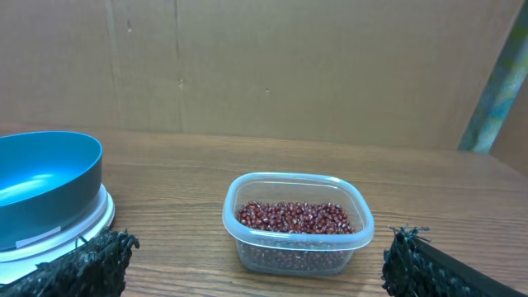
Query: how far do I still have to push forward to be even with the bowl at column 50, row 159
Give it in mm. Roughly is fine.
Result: 241
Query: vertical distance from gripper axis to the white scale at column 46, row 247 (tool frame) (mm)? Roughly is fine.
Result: down: 130
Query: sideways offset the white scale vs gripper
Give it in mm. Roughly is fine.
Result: left: 216
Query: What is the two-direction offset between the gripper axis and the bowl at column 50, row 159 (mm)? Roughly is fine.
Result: left: 284 and down: 91
